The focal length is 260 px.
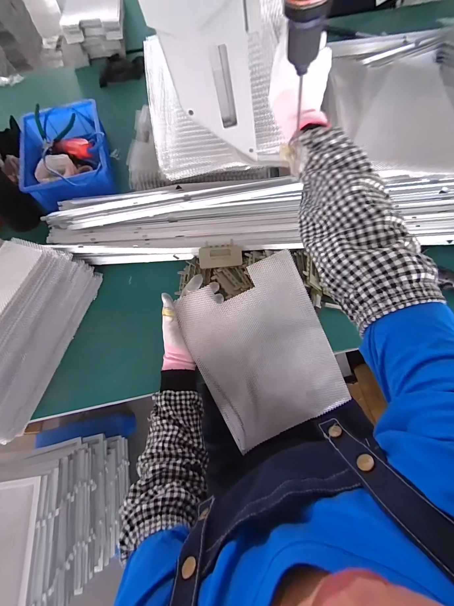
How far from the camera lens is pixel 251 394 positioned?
0.489 meters

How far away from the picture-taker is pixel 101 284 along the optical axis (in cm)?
58.6

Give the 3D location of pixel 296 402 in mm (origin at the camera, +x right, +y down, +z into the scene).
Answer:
(135, 192, 509)

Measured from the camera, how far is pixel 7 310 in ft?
1.308

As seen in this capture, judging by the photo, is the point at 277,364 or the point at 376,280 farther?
the point at 277,364

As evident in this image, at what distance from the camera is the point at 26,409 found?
1.526 feet

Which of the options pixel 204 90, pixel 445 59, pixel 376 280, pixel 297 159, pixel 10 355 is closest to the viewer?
pixel 204 90

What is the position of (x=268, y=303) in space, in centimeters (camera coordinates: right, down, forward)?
(7.9, 0.2, 50.4)

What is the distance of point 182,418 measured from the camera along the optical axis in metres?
0.433

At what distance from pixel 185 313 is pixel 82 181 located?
0.418m

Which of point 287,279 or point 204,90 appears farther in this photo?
point 287,279

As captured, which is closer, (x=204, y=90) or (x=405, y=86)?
(x=204, y=90)

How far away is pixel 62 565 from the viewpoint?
492mm

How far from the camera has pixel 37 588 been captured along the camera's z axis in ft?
1.399

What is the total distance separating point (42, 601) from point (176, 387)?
1.285 feet

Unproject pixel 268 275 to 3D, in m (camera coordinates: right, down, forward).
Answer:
(0.079, -0.052, 0.500)

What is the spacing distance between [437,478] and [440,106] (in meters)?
0.654

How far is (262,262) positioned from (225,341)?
6.46 inches

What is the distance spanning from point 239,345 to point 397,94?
595 mm

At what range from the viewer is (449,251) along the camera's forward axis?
580mm

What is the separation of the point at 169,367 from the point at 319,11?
46.6 centimetres

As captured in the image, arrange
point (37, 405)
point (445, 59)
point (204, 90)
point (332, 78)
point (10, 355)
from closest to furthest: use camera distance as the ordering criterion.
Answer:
point (204, 90), point (10, 355), point (37, 405), point (332, 78), point (445, 59)

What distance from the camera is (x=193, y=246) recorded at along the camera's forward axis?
0.539 meters
